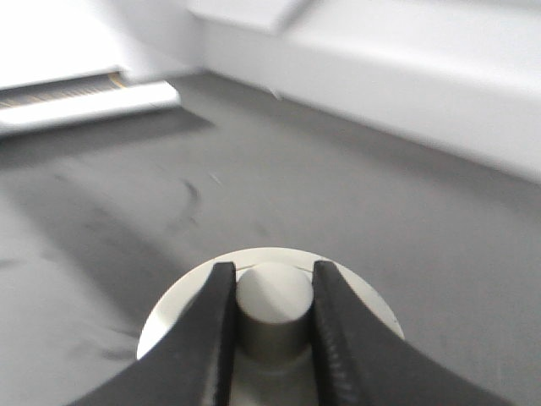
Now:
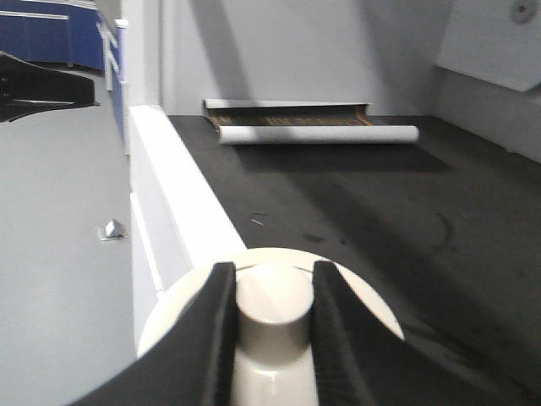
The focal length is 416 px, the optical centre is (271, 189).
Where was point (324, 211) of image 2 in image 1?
[31, 218]
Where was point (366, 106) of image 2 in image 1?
[123, 72]
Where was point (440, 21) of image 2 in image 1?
out of view
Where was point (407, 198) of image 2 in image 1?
[153, 172]
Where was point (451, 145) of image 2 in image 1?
[219, 99]
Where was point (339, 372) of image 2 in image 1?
on the gripper
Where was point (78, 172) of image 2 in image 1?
out of view
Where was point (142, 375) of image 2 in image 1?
on the gripper
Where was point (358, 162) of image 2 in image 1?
[102, 140]
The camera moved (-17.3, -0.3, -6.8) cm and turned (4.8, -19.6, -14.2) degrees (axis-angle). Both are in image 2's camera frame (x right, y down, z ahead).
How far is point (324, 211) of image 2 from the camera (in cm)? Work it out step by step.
In image 1: (31, 218)
Lens distortion: small
Without the rotation = (31, 218) rotated by (-4.8, 19.6, 14.2) degrees = (189, 211)
Disparity in x = 189 - 324 = -135 px
Pixels from centre = 189 - 271 = -82 px
Depth = (focal length * move right - pixels from centre * move ahead) / disparity = (416 * (-17.3) - (-82) * (-6.8)) / (-135) = (-7196.8 - 557.6) / (-135) = -7754.4 / (-135) = 57.4 cm
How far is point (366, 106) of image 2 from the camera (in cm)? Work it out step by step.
In image 1: (123, 72)
Lens distortion: small
Without the rotation = (123, 72) rotated by (-4.8, 19.6, 14.2) degrees = (298, 100)
Disparity in x = 298 - 366 = -68 px
Pixels from centre = 298 - 271 = 27 px
Depth = (focal length * move right - pixels from centre * move ahead) / disparity = (416 * (-17.3) - 27 * (-6.8)) / (-68) = (-7196.8 - (-183.6)) / (-68) = -7013.2 / (-68) = 103.1 cm
